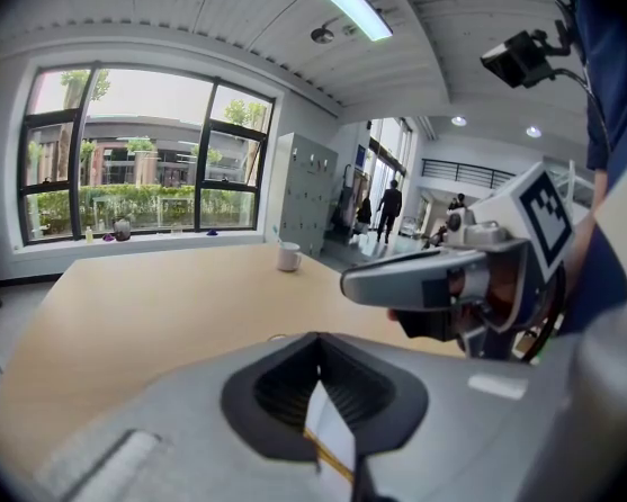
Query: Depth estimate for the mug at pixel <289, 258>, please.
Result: 60 centimetres.
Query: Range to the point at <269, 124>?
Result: 212 centimetres.
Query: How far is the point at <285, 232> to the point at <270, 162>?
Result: 104 centimetres.
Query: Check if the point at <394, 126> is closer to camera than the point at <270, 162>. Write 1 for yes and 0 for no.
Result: 0
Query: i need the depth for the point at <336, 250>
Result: 308 centimetres.
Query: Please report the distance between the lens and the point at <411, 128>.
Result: 459 centimetres.
